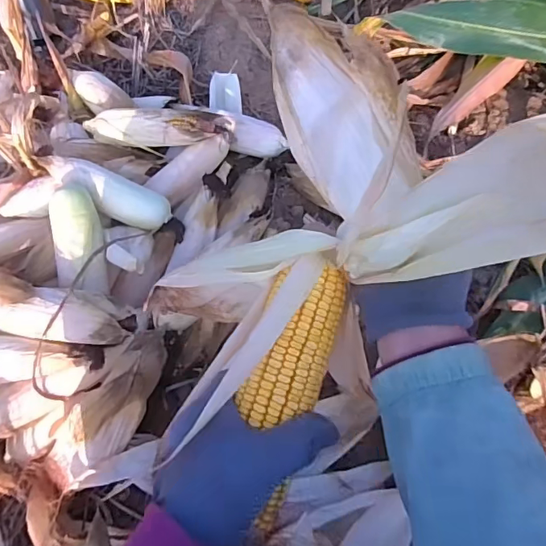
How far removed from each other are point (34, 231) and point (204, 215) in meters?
0.28

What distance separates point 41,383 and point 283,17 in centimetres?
55.3

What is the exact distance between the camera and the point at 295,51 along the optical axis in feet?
0.87

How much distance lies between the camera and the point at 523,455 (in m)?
0.28

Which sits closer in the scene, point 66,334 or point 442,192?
point 442,192

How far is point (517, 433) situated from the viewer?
0.29m

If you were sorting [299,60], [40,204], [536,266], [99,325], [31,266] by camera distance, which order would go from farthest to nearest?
[536,266] > [40,204] > [31,266] > [99,325] > [299,60]

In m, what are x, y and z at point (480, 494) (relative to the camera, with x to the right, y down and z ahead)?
(0.106, 0.111, 0.277)

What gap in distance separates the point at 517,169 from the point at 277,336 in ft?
0.59

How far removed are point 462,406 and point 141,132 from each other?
659 mm

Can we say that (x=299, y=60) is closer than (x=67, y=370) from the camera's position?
Yes

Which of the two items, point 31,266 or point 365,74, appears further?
point 31,266

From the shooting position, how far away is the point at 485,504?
275 millimetres

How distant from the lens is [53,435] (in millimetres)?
639

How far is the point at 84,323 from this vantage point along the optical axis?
1.918 feet

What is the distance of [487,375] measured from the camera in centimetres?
30.2

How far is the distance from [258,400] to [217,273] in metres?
0.11

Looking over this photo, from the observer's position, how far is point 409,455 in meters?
0.30

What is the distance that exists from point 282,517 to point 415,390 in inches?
15.26

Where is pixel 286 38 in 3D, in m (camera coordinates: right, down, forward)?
(0.008, -0.139, 0.262)

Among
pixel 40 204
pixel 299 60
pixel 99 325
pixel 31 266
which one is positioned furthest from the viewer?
pixel 40 204

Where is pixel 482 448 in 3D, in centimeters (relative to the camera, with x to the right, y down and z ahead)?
(11.0, 9.1, 28.2)

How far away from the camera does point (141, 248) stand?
2.237 feet
